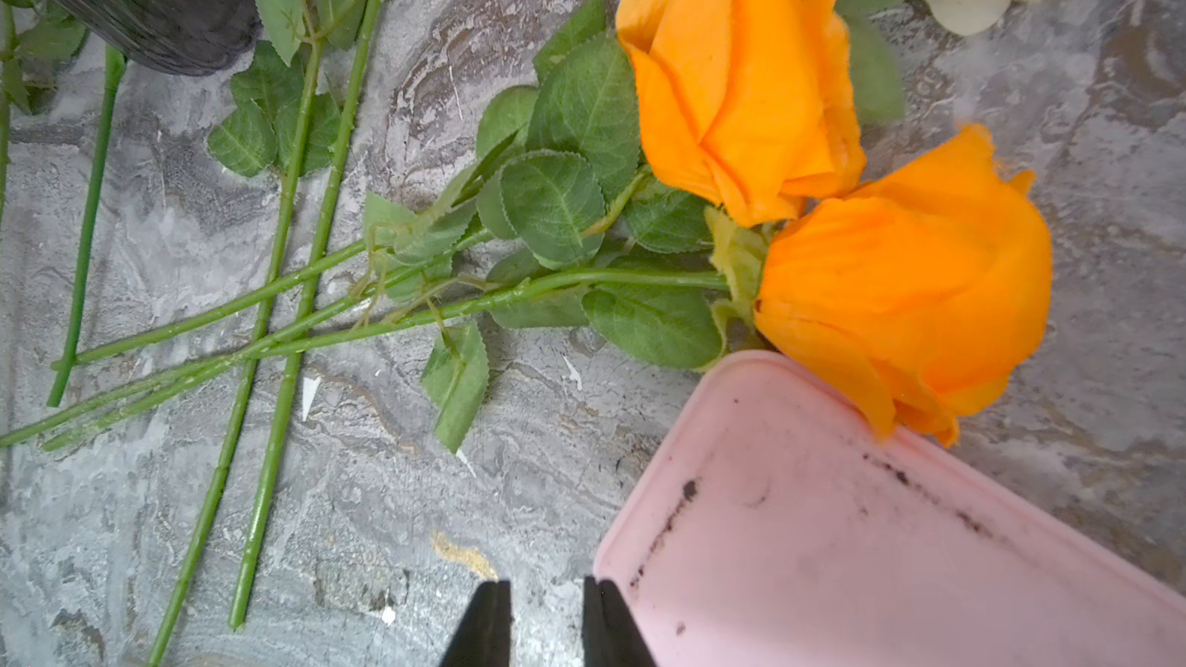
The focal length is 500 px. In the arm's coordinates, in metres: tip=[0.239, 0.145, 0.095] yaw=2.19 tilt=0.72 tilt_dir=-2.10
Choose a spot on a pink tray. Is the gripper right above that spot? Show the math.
Pink tray: pixel (875, 614)
Where the gripper would land: (620, 538)
Error right in the image ≈ 0.064 m
Error up in the image ≈ -0.012 m
Image right, in the arm's axes = (cos(yaw), sin(yaw)) = (cos(2.19), sin(2.19)) = (-0.580, 0.814)
Image up, in the arm's axes = (-sin(yaw), cos(yaw)) = (-0.814, -0.580)
Move = error right * image right + error up * image up = 0.064 * (-0.580, 0.814) + (-0.012) * (-0.814, -0.580) = (-0.027, 0.059) m
Goal = tip + move = (0.239, 0.145) + (-0.027, 0.059) = (0.212, 0.204) m
Distance to move = sqrt((-0.027)^2 + 0.059^2) = 0.065 m
Lined up (within 0.02 m)? 0.065 >= 0.02, so no
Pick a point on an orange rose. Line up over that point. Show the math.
Orange rose: pixel (905, 286)
Where the gripper would land: (620, 538)
Error right in the image ≈ 0.070 m
Error up in the image ≈ 0.059 m
Image right, in the arm's axes = (cos(yaw), sin(yaw)) = (cos(2.19), sin(2.19)) = (-0.580, 0.814)
Image up, in the arm's axes = (-sin(yaw), cos(yaw)) = (-0.814, -0.580)
Move = error right * image right + error up * image up = 0.070 * (-0.580, 0.814) + 0.059 * (-0.814, -0.580) = (-0.089, 0.023) m
Goal = tip + move = (0.239, 0.145) + (-0.089, 0.023) = (0.150, 0.168) m
Distance to move = sqrt((-0.089)^2 + 0.023^2) = 0.092 m
Lined up already (within 0.02 m)? 0.092 >= 0.02, so no
